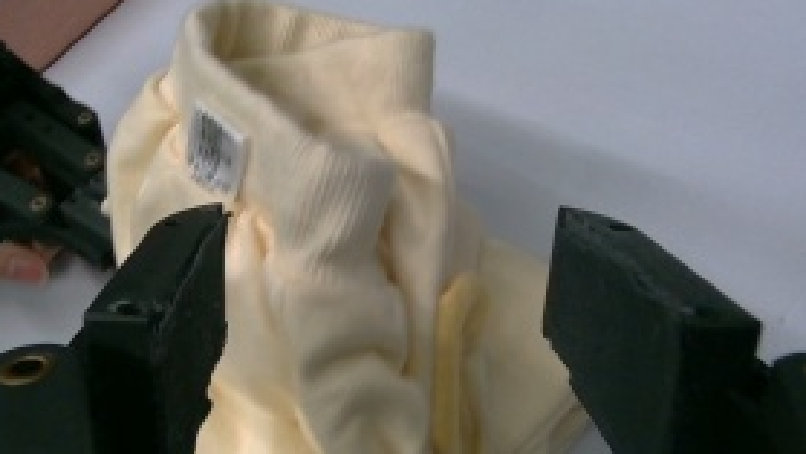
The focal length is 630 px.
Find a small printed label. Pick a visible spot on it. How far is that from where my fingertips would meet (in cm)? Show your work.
Where the fingertips would meet: at (375, 239), depth ≈ 11.2 cm
Small printed label: at (212, 140), depth ≈ 14.8 cm
Ahead = object depth - fingertip depth = 14.8 - 11.2 = 3.6 cm
Right of the fingertips ≈ -3.5 cm
Down from the fingertips ≈ -2.1 cm
Total distance = √(ahead² + right² + down²) = √(3.6² + (-3.5)² + (-2.1)²) = 5.4 cm
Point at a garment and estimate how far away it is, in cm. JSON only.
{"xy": [397, 417], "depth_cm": 13.1}
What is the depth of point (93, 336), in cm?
6.7
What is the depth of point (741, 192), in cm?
19.6
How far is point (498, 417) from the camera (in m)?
0.155
